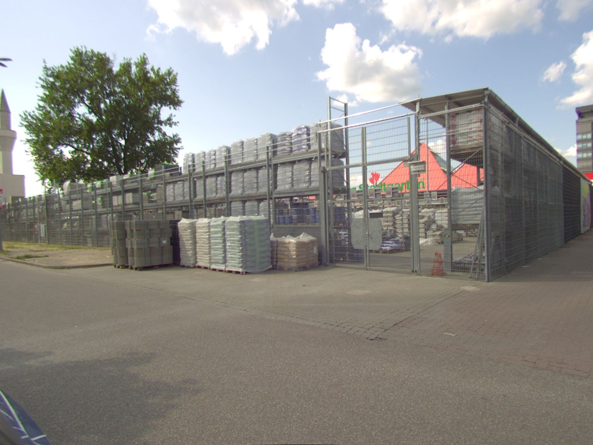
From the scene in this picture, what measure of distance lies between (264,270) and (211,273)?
65.4 inches

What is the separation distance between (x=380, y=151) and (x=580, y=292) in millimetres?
5612

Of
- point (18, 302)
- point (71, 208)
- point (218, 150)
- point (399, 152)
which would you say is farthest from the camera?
point (71, 208)

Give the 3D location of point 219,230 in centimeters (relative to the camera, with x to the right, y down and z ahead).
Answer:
(-237, 25, 1141)

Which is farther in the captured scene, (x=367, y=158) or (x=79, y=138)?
(x=79, y=138)

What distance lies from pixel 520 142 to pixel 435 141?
3992 millimetres

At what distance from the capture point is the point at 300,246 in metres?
11.1

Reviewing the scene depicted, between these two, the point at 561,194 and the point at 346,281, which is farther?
the point at 561,194

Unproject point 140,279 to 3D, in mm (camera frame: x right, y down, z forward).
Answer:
(-4406, 1574, 10498)

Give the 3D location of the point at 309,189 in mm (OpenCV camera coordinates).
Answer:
(466, -1109, 12907)

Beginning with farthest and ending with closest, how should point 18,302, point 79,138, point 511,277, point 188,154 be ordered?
point 79,138
point 188,154
point 511,277
point 18,302

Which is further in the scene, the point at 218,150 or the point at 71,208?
the point at 71,208

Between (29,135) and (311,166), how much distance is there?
44865 mm

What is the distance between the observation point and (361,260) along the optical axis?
1291cm

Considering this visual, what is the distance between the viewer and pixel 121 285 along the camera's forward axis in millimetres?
9712

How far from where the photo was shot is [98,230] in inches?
958

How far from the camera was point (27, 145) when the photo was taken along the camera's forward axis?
44.0m

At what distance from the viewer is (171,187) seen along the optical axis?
63.7ft

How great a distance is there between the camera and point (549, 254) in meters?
14.6

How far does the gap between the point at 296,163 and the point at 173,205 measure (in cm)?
758

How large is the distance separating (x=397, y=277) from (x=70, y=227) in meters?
26.9

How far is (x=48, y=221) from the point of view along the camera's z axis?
31.4 metres

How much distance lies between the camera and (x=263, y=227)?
11.2m
